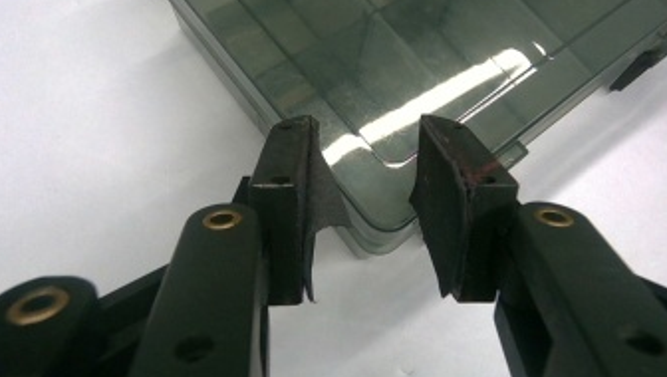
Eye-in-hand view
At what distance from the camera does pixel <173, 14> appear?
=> About 0.185 m.
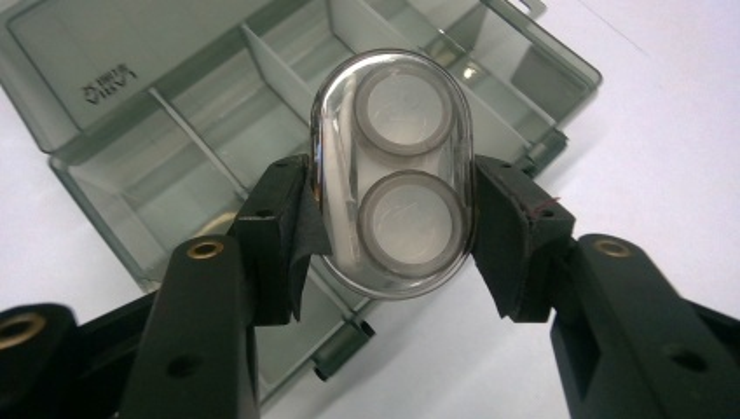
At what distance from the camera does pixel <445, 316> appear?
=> About 0.174 m.
